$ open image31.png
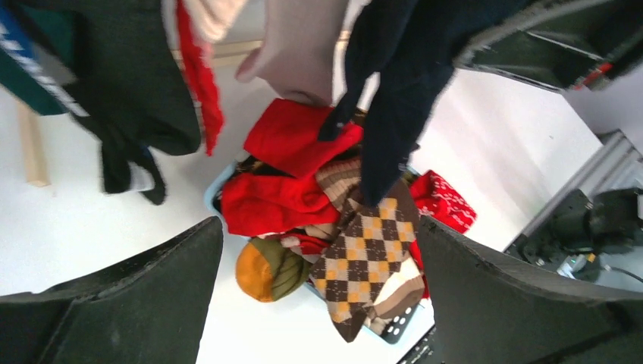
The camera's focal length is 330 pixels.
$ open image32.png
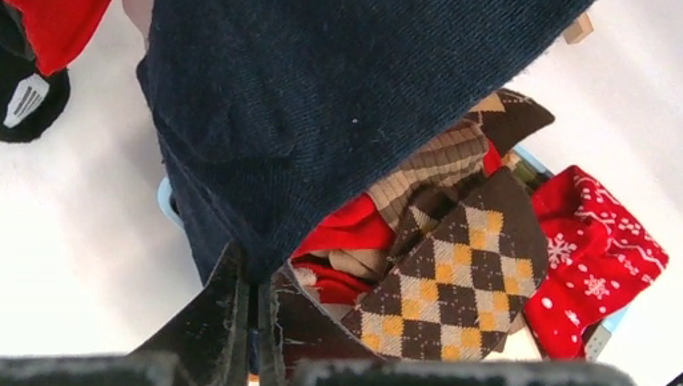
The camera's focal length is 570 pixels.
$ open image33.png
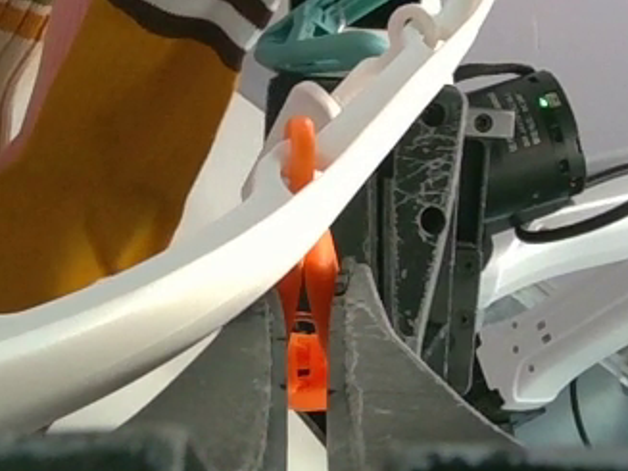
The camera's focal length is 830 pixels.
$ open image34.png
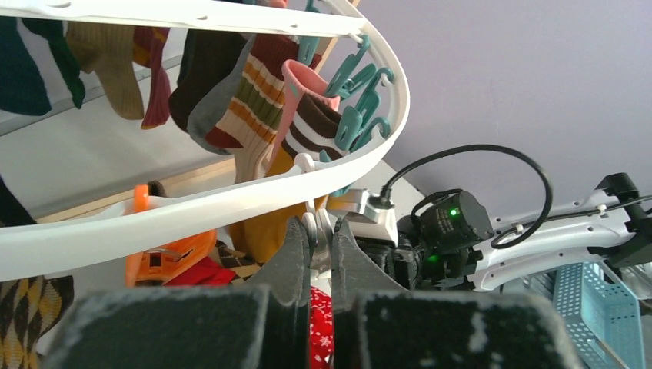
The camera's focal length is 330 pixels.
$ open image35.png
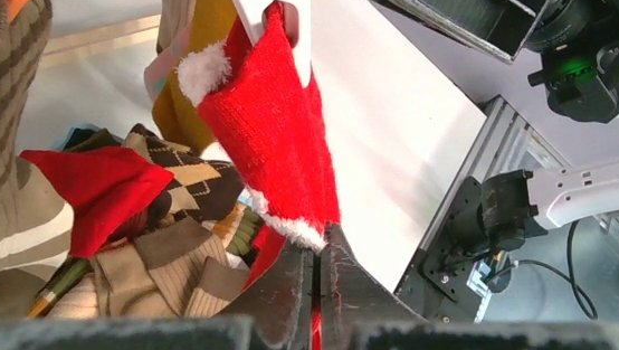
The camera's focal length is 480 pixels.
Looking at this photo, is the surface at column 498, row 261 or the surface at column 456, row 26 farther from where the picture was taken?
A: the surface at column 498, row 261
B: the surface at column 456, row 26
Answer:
A
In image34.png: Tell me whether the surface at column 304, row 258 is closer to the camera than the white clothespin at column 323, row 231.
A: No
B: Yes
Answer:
B
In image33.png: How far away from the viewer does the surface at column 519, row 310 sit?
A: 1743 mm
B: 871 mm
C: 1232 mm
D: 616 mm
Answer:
D
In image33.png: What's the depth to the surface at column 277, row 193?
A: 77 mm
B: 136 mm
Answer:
B
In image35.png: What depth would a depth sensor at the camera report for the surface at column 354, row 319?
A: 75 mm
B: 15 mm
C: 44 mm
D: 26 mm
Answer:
A
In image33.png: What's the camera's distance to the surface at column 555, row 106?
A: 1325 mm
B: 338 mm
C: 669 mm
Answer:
B
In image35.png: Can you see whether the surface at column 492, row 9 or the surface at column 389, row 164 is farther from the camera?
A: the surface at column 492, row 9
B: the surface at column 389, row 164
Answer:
B
